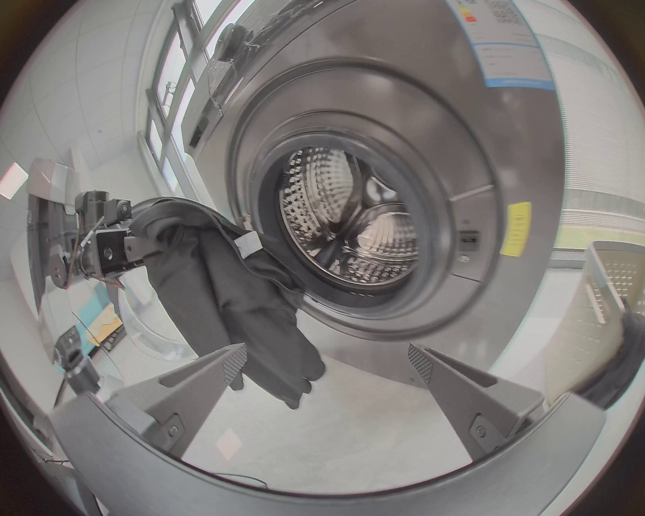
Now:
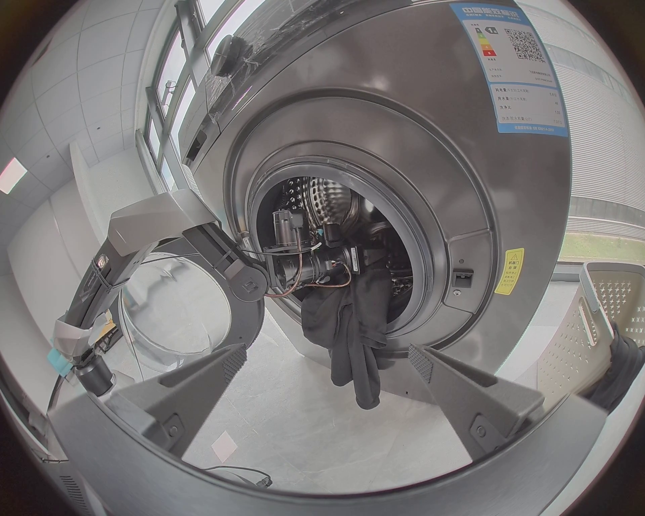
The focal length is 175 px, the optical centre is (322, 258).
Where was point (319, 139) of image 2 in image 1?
[320, 110]
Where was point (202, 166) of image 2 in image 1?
[204, 153]
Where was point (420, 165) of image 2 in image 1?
[418, 126]
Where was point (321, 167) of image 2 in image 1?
[322, 136]
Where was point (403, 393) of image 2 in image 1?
[408, 381]
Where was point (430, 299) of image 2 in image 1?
[436, 267]
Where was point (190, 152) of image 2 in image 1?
[192, 140]
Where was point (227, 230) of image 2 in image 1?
[228, 216]
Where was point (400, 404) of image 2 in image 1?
[405, 393]
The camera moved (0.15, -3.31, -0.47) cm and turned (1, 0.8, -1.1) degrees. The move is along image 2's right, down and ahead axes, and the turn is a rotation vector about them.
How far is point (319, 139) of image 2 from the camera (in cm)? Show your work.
Same point in image 1: (320, 110)
Lens distortion: too large to triangulate
Estimated depth ~ 16.0 cm
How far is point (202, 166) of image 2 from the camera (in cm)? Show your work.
Same point in image 1: (204, 153)
Lens distortion: too large to triangulate
Estimated depth ~ 29.0 cm
